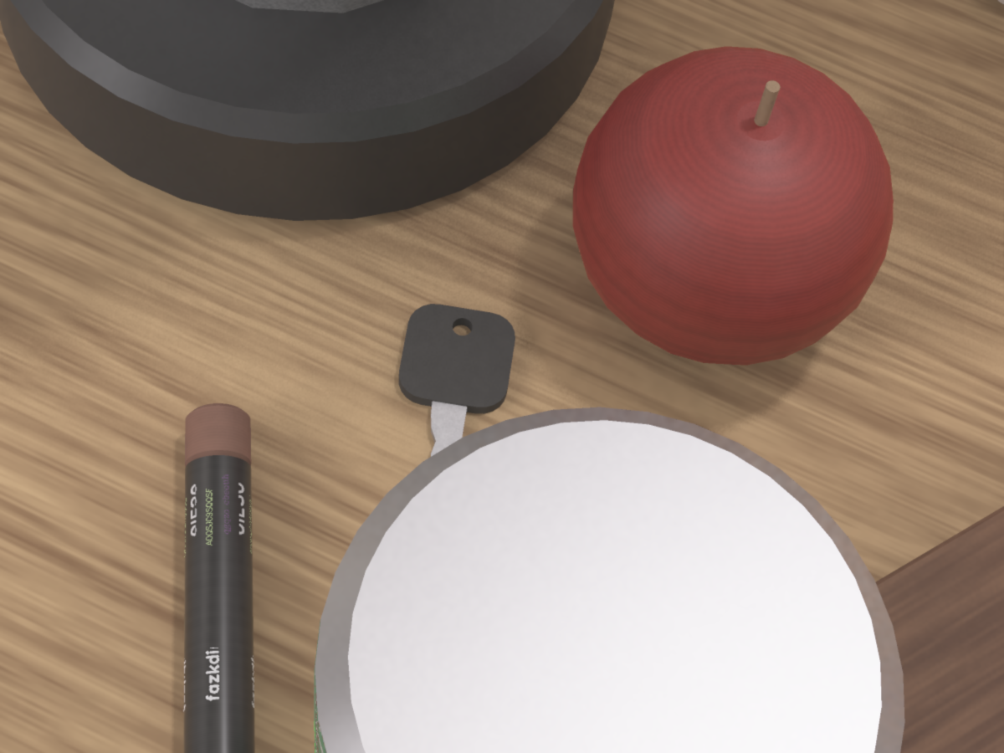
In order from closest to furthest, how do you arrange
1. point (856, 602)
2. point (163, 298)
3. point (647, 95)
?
point (856, 602) < point (647, 95) < point (163, 298)

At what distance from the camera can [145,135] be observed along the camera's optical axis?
1.219 feet

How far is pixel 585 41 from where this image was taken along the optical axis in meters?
0.387

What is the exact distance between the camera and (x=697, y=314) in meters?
0.348

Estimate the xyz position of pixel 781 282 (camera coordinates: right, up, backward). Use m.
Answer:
(0.050, 0.017, -0.342)

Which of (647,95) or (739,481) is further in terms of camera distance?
(647,95)

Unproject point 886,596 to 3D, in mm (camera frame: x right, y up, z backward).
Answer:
(67, -38, -334)

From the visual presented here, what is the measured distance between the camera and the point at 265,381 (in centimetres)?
37.3

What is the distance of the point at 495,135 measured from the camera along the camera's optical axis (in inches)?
15.09

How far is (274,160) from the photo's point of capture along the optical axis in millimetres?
368

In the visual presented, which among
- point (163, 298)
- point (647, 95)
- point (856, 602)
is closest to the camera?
point (856, 602)

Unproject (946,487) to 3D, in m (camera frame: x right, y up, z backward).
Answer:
(0.087, -0.022, -0.375)

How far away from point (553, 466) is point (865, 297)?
0.165 m

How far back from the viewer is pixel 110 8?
36.9 centimetres

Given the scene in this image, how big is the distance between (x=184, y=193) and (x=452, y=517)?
16.3 centimetres

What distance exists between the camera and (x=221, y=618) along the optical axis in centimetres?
33.6

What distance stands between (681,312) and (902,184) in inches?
3.35

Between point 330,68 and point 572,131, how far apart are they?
6.3 centimetres

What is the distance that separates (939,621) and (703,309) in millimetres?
69

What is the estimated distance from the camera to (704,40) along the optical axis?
42.2 centimetres

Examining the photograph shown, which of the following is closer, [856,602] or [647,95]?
[856,602]

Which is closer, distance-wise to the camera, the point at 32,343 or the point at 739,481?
the point at 739,481
